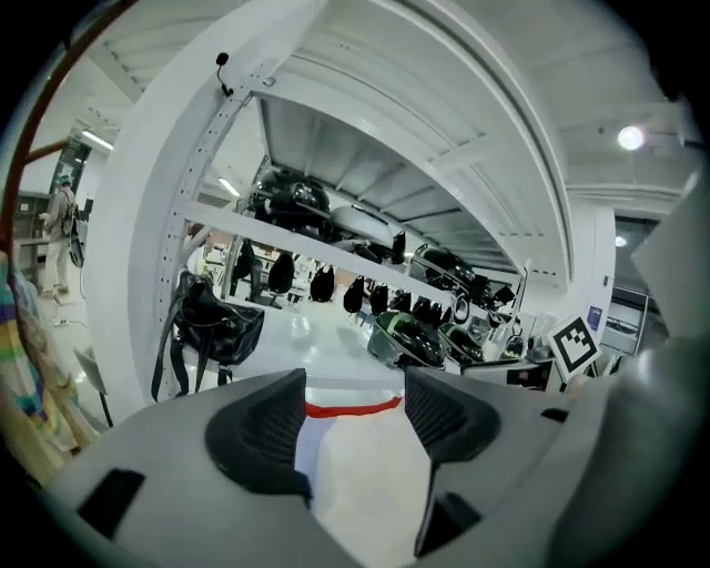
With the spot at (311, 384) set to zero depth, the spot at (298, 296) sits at 336.0 cm.
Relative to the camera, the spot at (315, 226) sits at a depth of 53.3 cm.
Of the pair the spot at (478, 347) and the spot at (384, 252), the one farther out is the spot at (478, 347).
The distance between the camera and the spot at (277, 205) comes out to 40.8 cm.
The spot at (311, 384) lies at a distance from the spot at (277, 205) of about 57.5 cm.
